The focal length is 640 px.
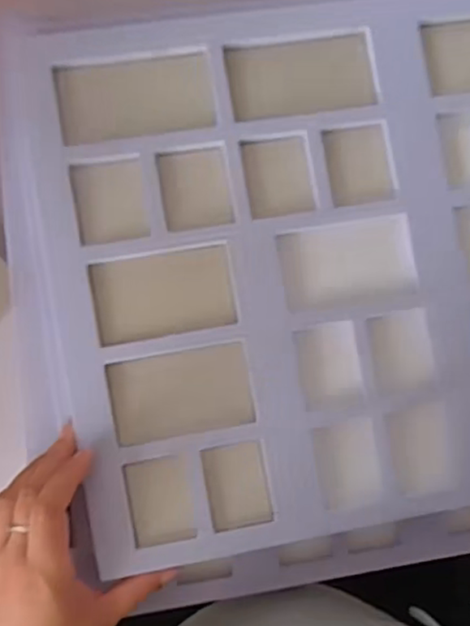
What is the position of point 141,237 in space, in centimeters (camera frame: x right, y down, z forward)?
(-5.9, -4.6, 42.7)

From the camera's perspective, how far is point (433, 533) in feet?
1.447

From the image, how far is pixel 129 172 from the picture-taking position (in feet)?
1.422

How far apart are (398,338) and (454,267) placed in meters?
0.062

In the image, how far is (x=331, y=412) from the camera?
0.414 metres

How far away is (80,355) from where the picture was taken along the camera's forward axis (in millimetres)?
414

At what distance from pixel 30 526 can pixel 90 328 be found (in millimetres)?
127

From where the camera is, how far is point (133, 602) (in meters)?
0.390

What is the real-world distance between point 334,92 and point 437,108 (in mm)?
71

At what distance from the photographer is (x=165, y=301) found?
424 mm

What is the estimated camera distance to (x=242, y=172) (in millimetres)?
436

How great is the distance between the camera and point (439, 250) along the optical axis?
433mm

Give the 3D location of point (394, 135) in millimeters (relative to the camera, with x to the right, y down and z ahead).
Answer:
(110, -118, 448)

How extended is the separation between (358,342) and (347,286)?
0.038m

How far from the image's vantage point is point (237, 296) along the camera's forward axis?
0.425 metres

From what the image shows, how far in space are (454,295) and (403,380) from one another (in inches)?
2.66

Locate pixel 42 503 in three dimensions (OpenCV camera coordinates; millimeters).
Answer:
(-110, 112, 368)
